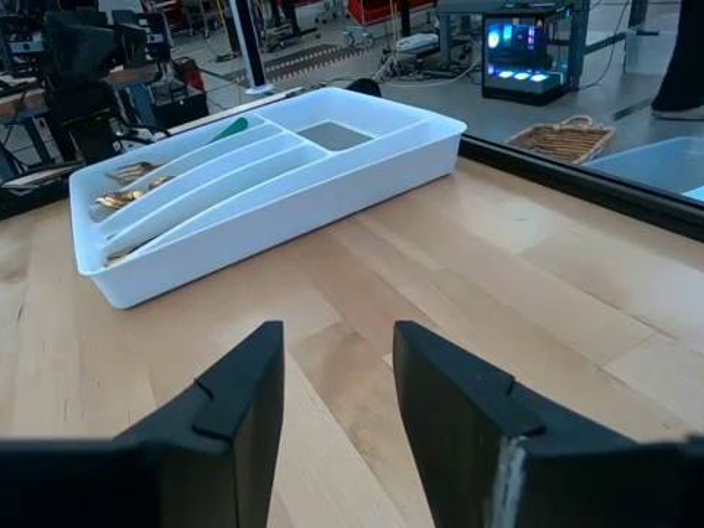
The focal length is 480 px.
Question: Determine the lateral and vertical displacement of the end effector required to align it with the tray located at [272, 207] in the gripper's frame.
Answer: Left: 0.034 m, then down: 0.048 m.

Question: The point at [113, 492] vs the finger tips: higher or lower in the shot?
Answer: Lower.

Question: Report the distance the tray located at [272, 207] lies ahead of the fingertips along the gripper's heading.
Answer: 0.316 m.

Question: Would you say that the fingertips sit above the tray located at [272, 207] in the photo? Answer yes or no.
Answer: No.

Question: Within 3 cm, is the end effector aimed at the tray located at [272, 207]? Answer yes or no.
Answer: No.

